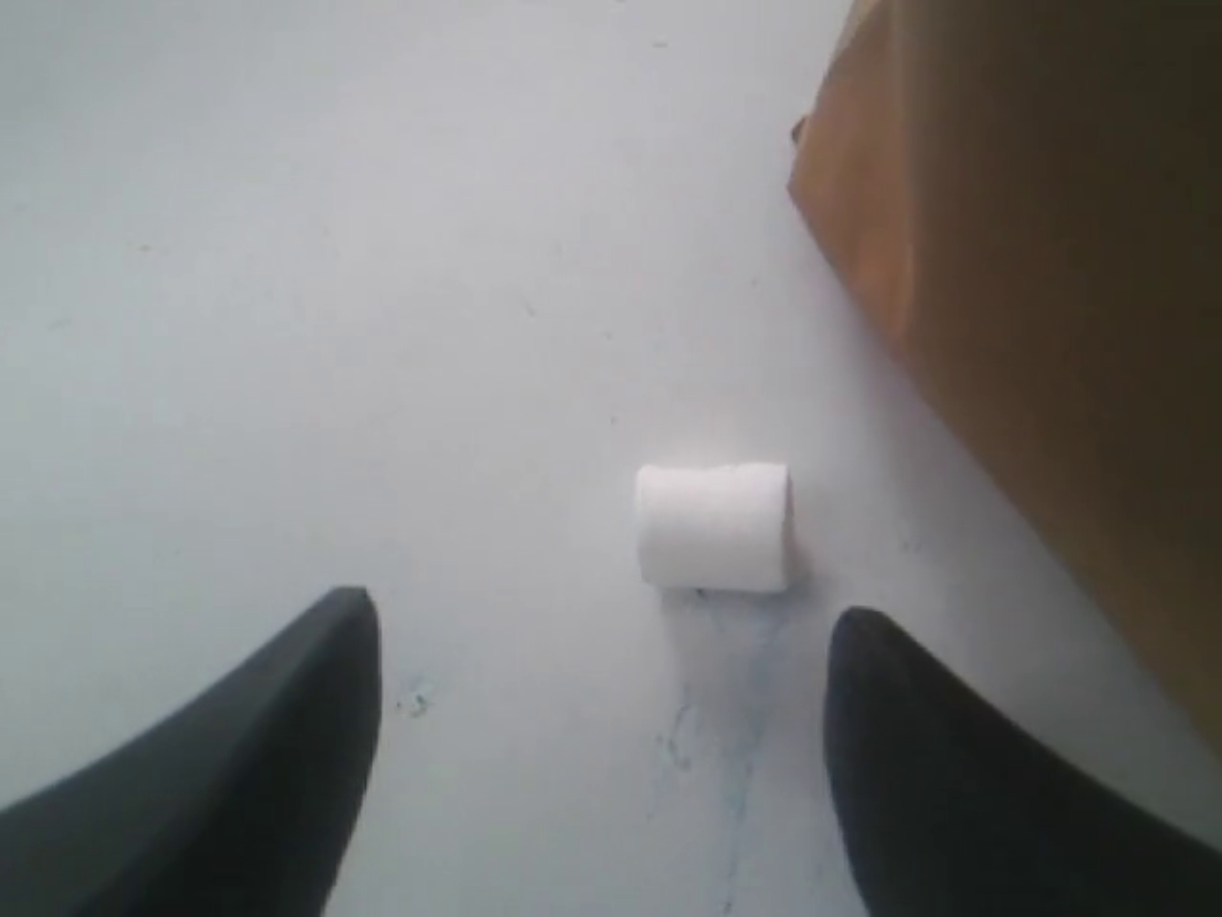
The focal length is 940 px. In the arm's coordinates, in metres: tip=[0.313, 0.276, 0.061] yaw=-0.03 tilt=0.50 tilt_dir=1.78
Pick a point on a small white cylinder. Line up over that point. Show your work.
Small white cylinder: pixel (715, 526)
Where the gripper would land: (635, 631)
Error right in the picture ≈ 0.013 m
Error up in the picture ≈ 0.018 m
Picture right, in the arm's axes = (cos(yaw), sin(yaw)) = (cos(-0.03), sin(-0.03)) = (1.000, -0.030)
Picture up, in the arm's axes = (-sin(yaw), cos(yaw)) = (0.030, 1.000)
Move = error right × picture right + error up × picture up = 0.013 × (1.000, -0.030) + 0.018 × (0.030, 1.000) = (0.014, 0.018) m
Goal = tip + move = (0.313, 0.276) + (0.014, 0.018) = (0.327, 0.294) m
Length of the move = √(0.014² + 0.018²) = 0.023 m
Lined up to begin with (within 0.02 m)? 0.023 ≥ 0.02, so no
